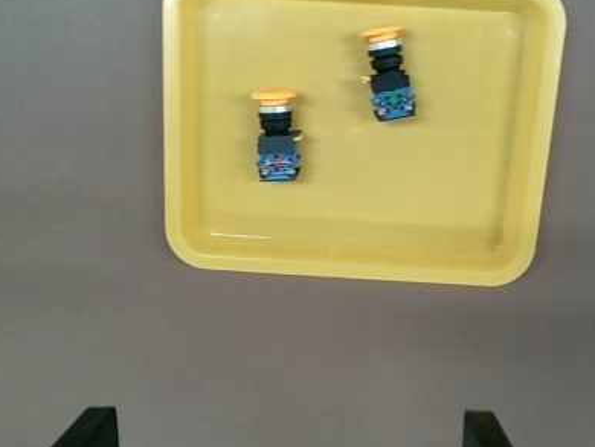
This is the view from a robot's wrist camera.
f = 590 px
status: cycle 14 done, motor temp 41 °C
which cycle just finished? Cycle 14
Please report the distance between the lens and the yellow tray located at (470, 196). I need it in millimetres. 541 millimetres
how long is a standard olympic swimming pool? An Olympic pool is 50 metres long.
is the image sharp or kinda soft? It's a bit soft and low-res, but the main objects are still easy to make out.
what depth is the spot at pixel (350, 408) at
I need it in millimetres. 606 millimetres
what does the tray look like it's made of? Plastic, by the look of it
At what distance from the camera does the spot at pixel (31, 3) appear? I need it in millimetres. 530 millimetres
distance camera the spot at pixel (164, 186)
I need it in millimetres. 564 millimetres
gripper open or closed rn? Open
